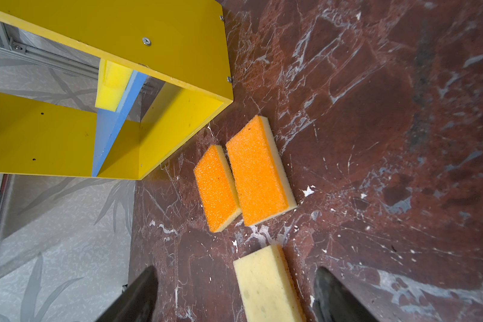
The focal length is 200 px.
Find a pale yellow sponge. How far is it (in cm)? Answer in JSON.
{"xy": [273, 309], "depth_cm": 20.8}
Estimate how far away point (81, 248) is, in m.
0.69
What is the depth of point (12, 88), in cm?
62.5
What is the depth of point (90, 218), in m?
0.71
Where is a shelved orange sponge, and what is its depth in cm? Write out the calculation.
Pixel: (261, 182)
Opposite edges: (241, 129), (272, 217)
Span in the image = √((272 − 241)² + (217 − 129)²) = 93 px
Actual span ≈ 11.5 cm
Distance = focal length × actual span / span in the image = 200 × 11.5 / 93 = 24.7 cm
